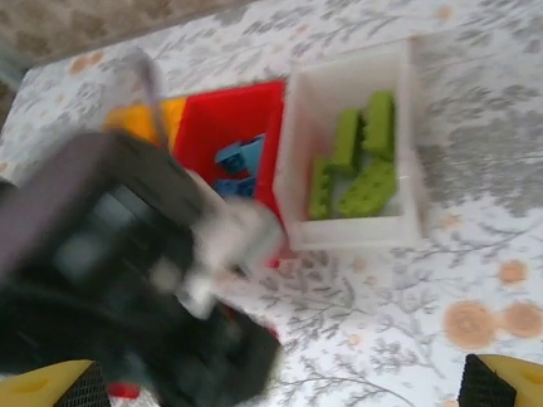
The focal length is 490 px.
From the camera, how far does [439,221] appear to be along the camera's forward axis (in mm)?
439

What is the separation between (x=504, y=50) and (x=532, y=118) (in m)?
0.085

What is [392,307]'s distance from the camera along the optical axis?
42.7cm

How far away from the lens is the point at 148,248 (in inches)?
7.54

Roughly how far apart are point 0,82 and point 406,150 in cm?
85.3

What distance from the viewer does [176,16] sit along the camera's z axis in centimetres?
78.8

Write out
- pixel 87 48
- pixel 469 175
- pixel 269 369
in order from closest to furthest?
pixel 269 369 → pixel 469 175 → pixel 87 48

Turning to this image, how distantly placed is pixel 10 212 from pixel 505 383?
177 mm

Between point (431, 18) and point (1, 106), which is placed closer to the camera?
point (431, 18)

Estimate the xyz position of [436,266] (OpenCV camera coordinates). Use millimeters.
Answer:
(143, 55, 424)

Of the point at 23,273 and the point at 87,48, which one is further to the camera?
the point at 87,48

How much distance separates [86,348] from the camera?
0.229 meters

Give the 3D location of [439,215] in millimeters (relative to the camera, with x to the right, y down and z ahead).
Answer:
(152, 11, 441)

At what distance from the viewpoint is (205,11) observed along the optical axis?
0.752 meters

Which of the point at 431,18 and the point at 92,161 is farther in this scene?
the point at 431,18

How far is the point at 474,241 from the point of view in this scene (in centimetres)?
41.8

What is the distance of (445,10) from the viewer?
1.747ft

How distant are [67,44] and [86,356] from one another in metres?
0.799

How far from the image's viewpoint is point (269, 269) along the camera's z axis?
49.9 centimetres

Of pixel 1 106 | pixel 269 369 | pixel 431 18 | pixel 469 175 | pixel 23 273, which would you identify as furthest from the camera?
pixel 1 106

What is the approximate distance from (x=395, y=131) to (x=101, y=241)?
13.93 inches

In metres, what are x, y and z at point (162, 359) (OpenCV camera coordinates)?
(-0.058, 0.083, 0.264)

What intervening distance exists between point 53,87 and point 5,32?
153 mm
